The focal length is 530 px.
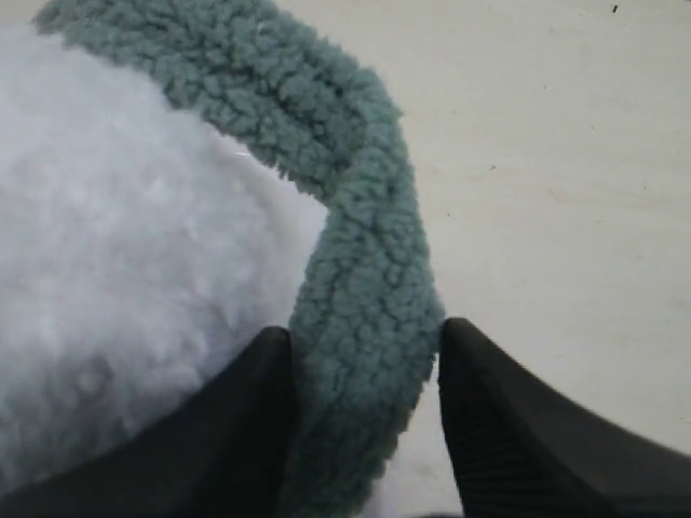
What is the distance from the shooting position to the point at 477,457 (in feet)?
0.30

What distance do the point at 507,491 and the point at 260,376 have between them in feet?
0.14

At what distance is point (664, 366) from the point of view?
28.6cm

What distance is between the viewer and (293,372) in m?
0.12

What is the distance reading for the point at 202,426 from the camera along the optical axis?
75 mm

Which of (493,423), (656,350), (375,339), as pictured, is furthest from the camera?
(656,350)

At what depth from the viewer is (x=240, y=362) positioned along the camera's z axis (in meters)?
0.10

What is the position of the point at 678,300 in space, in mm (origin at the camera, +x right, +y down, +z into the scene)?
(188, 35, 302)

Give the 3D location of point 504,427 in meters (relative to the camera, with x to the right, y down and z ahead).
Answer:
(0.023, 0.027, 0.076)

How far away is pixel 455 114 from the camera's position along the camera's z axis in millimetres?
326

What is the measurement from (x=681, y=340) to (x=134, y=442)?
0.31 metres

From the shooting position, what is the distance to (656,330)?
0.960 feet

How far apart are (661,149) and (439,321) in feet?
0.97

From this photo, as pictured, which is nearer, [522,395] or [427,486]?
[522,395]

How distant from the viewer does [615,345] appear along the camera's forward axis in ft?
0.94

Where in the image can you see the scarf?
(367, 260)

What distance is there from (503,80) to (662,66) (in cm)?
12.0

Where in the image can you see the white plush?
(120, 271)

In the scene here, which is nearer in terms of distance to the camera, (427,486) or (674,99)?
(427,486)
